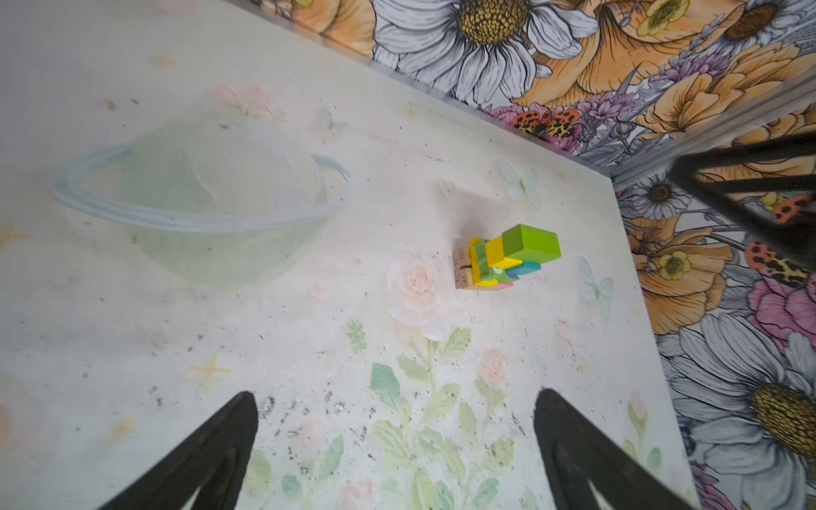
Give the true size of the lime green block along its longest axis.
0.069m

